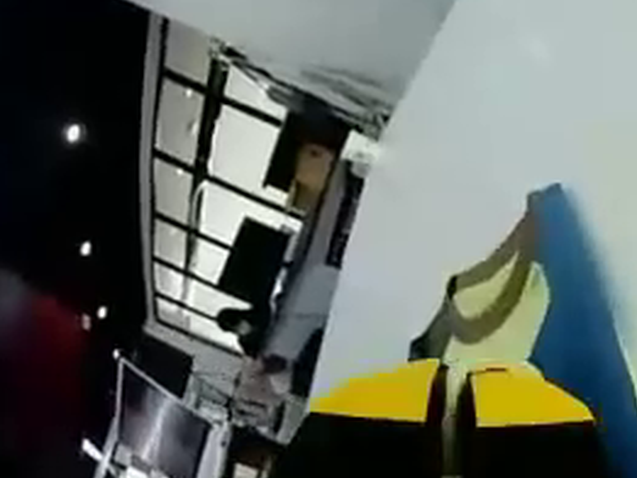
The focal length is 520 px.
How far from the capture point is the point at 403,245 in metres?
0.588

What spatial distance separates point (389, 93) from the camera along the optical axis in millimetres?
2971

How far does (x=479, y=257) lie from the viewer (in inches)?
14.69

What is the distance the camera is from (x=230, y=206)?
16.820 feet

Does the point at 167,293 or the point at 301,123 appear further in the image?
the point at 167,293

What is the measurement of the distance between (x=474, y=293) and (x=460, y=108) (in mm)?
303

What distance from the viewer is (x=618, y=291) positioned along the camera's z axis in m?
0.204

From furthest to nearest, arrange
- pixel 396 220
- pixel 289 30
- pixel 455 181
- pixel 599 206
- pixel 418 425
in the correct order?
pixel 289 30, pixel 396 220, pixel 455 181, pixel 599 206, pixel 418 425

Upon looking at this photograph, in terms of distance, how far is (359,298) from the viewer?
71.7 centimetres

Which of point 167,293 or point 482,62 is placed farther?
point 167,293

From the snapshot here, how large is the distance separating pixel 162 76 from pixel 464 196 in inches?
166.31

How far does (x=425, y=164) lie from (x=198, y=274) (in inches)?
221.22

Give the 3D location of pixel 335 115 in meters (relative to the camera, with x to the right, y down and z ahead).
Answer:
(0.092, -0.703, 2.897)

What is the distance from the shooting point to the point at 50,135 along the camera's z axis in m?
3.666

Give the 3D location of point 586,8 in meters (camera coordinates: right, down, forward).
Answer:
(0.200, -0.171, 0.320)

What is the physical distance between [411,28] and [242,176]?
99.45 inches

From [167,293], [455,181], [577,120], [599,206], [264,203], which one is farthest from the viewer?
[167,293]

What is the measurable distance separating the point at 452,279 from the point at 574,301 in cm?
16.5

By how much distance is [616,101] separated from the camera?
0.251 metres

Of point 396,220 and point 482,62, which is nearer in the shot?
point 482,62

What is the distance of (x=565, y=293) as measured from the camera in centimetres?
23.2

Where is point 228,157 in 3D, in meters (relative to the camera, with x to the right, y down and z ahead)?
(-0.846, -0.723, 4.689)

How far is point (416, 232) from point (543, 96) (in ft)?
0.789
